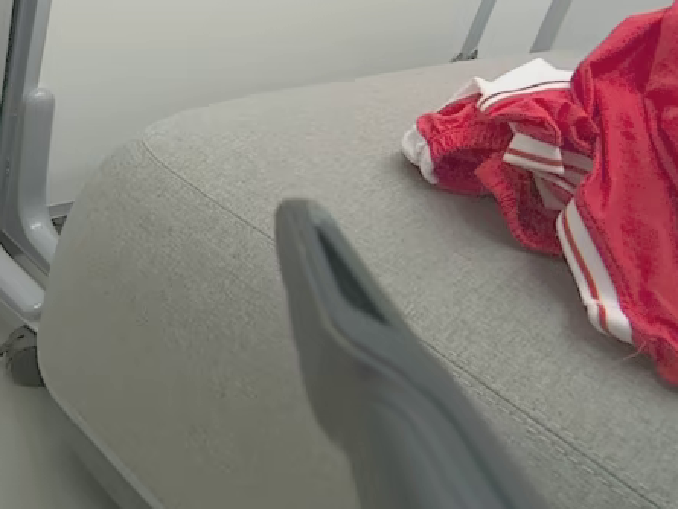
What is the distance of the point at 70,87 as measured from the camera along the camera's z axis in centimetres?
79.3

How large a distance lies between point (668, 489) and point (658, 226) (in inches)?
4.90

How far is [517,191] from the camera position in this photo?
45.6 centimetres

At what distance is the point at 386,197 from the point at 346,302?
15.95 inches

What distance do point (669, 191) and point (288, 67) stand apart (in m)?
0.791

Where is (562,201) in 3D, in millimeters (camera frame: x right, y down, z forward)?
(124, -32, 459)

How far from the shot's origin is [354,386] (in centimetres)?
7.6

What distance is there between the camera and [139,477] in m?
0.529

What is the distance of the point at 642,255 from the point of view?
1.353 ft

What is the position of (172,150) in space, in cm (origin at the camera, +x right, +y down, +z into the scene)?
(-11.3, -7.3, 51.3)

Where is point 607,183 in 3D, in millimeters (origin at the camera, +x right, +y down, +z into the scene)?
(135, -38, 422)

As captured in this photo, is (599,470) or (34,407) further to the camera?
(34,407)

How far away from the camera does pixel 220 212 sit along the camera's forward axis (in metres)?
0.469

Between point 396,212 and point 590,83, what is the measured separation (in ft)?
0.419

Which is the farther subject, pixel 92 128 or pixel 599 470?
pixel 92 128

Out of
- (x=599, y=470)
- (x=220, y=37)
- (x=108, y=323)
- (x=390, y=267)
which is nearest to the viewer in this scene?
(x=599, y=470)

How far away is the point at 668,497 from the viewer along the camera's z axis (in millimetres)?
366

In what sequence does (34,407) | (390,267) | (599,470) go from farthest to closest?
(34,407), (390,267), (599,470)

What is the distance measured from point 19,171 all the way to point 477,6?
107.4 cm

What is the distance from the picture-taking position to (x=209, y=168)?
49.4cm

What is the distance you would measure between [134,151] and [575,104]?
0.284 meters

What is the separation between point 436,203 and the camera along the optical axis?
489 millimetres

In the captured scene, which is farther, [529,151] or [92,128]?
[92,128]
